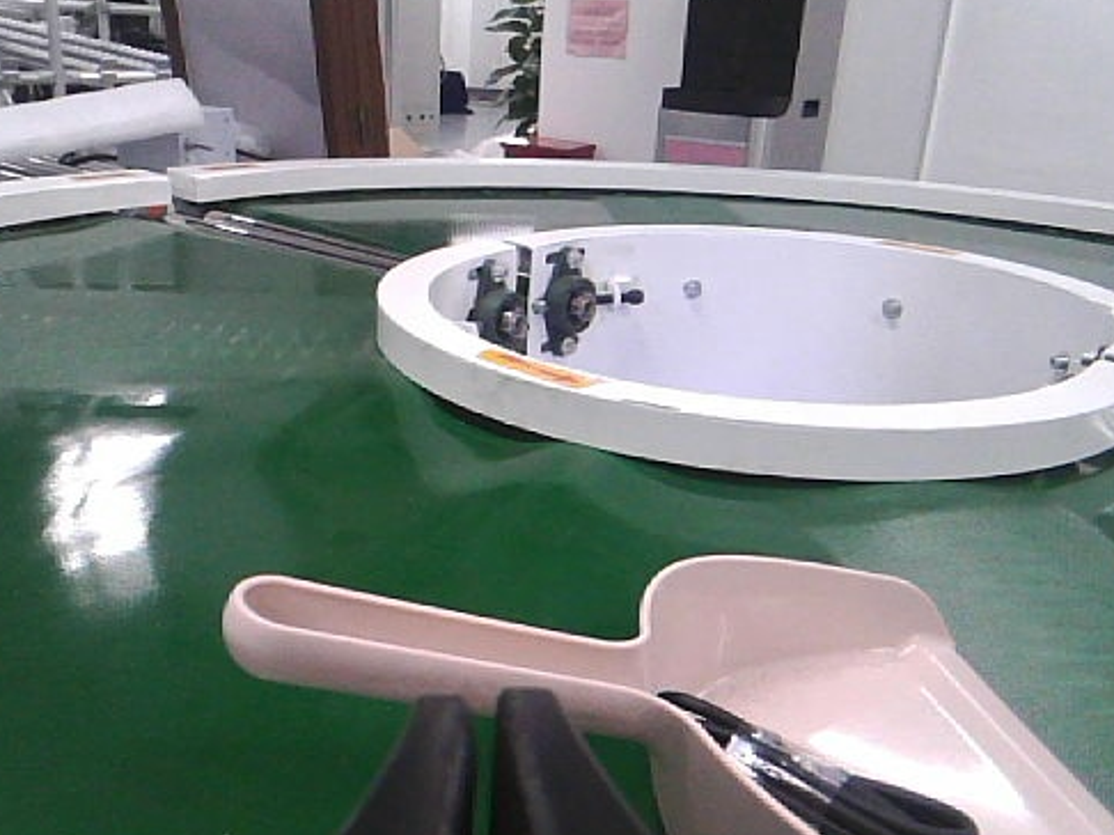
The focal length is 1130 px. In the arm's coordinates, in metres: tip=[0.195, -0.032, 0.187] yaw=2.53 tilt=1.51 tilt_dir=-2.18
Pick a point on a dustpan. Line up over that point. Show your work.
Dustpan: at (1021, 799)
Where the gripper would land: (485, 767)
Offset right in the picture ≈ 0.186 m
Offset up in the picture ≈ 0.201 m (measured parallel to the ground, though from here the point appears below the landing spot)
Picture right, in the arm's axes = (cos(yaw), sin(yaw)) = (cos(2.53), sin(2.53)) = (-0.819, 0.574)
Picture up, in the arm's axes = (-sin(yaw), cos(yaw)) = (-0.574, -0.819)
Move = offset right × picture right + offset up × picture up = 0.186 × (-0.819, 0.574) + 0.201 × (-0.574, -0.819) = (-0.268, -0.058) m
Goal = tip + move = (0.195, -0.032) + (-0.268, -0.058) = (-0.073, -0.090) m
Distance to move = √((-0.268)² + (-0.058)²) = 0.274 m
Lined up before moving (within 0.02 m)? 0.274 ≥ 0.02, so no
